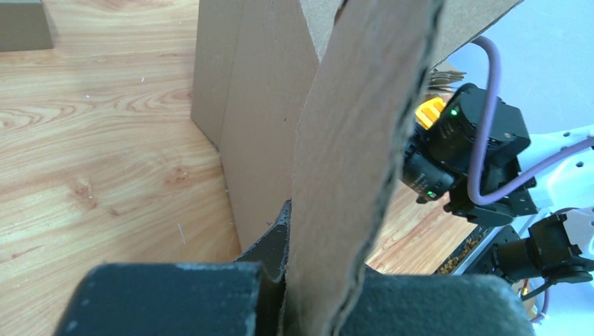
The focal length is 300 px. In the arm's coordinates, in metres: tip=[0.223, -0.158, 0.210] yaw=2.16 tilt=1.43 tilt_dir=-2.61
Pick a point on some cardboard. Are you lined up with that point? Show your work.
Cardboard: pixel (25, 35)
Where the gripper would land if it went straight down: (213, 277)
Error right in the picture ≈ -0.230 m
Error up in the picture ≈ 0.212 m
Picture right, in the arm's axes = (cos(yaw), sin(yaw)) = (cos(2.16), sin(2.16)) = (-0.556, 0.831)
Picture up, in the arm's axes = (-sin(yaw), cos(yaw)) = (-0.831, -0.556)
Move = error right × picture right + error up × picture up = -0.230 × (-0.556, 0.831) + 0.212 × (-0.831, -0.556) = (-0.048, -0.309) m
New position = tip + move = (0.223, -0.158) + (-0.048, -0.309) = (0.175, -0.467) m
Length of the move = √((-0.048)² + (-0.309)²) = 0.313 m
Lined up (within 0.02 m)? 0.313 ≥ 0.02, so no
